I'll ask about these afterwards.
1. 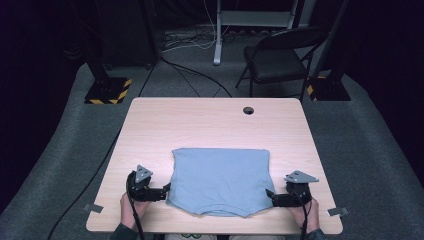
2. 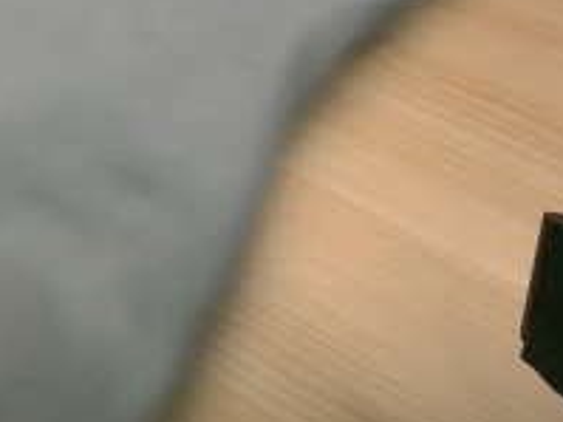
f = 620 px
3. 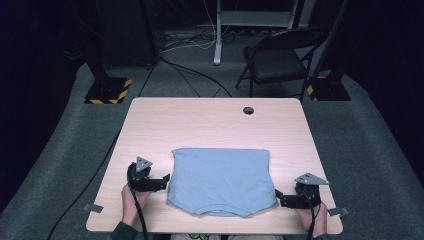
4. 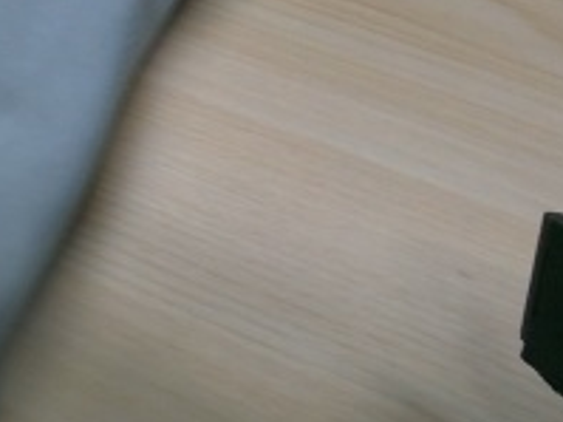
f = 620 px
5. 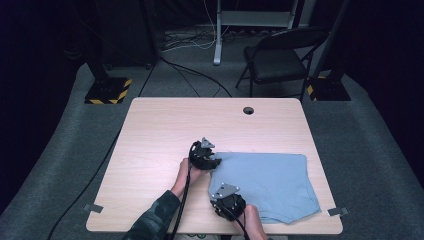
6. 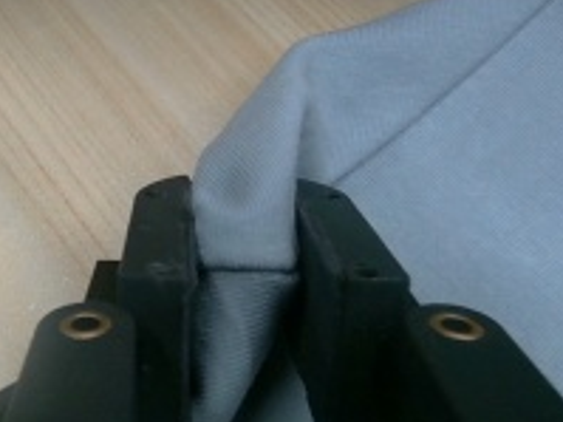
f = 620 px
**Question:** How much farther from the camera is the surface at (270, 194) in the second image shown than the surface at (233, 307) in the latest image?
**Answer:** 0.061 metres

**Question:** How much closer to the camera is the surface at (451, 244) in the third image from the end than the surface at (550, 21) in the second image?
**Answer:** 0.054 metres

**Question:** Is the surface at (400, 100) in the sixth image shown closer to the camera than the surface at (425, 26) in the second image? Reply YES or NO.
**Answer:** YES

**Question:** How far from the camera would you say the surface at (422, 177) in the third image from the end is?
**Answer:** 0.144 metres

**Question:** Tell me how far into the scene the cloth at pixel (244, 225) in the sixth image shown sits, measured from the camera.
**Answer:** 0.091 metres

